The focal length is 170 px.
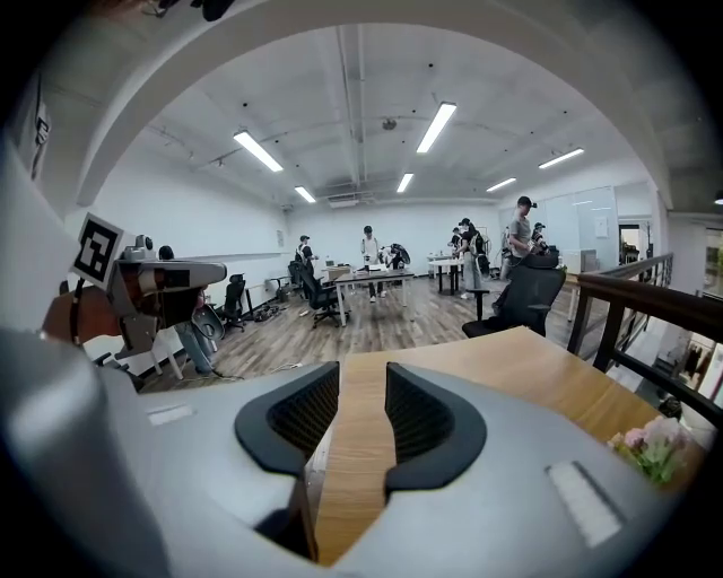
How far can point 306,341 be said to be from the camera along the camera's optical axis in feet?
8.000

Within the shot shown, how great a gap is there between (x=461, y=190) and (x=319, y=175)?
4.945m

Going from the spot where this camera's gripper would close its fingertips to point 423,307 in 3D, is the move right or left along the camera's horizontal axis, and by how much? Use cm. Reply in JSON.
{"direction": "right", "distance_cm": 126.6}

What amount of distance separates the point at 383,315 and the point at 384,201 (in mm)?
4234

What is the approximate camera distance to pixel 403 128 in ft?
9.291

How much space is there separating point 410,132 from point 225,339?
18.768 ft

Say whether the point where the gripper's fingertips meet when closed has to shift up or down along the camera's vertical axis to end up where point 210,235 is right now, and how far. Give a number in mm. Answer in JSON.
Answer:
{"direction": "up", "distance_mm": 1092}

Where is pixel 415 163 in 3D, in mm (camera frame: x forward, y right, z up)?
(4349, 1669, 3629)

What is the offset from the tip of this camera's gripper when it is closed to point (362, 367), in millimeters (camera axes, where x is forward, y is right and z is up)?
(456, 16, -239)

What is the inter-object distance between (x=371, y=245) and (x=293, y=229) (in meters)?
3.860

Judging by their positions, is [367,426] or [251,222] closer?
[367,426]

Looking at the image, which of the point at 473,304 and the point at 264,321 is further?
the point at 264,321

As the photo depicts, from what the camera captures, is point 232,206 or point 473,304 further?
point 232,206

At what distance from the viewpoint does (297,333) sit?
9.018 ft

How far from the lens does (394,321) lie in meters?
2.800

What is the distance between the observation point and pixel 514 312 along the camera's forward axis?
120.9 cm

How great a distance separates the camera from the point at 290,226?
20.036ft

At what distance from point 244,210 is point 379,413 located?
17.452 ft

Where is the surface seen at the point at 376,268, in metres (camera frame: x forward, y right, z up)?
(2.922, 0.300, 0.279)

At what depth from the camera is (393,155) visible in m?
3.941

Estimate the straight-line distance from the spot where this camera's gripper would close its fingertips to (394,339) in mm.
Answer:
2298

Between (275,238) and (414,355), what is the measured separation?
6100mm

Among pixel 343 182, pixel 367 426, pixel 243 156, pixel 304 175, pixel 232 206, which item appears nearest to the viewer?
pixel 367 426

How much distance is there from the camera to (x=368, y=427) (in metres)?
0.335

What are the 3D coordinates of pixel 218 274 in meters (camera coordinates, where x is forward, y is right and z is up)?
(0.181, -0.179, 0.012)

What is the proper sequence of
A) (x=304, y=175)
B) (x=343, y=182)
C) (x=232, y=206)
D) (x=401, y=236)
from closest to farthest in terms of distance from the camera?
(x=232, y=206) → (x=304, y=175) → (x=343, y=182) → (x=401, y=236)

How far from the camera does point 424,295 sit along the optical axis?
403.7 centimetres
